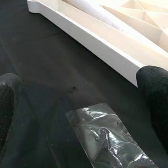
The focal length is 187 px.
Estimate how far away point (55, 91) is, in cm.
26.4
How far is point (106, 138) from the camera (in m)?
0.202
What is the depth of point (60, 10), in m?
0.461
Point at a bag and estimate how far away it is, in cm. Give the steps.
Position in the image: (106, 140)
Edges: (89, 159), (126, 129)
Size in pixels = √((126 - 89)² + (159 - 129)²) = 48 px
True size ≈ 5.3 cm
Depth = focal length × true size / size in pixels = 187 × 5.3 / 48 = 20.6 cm
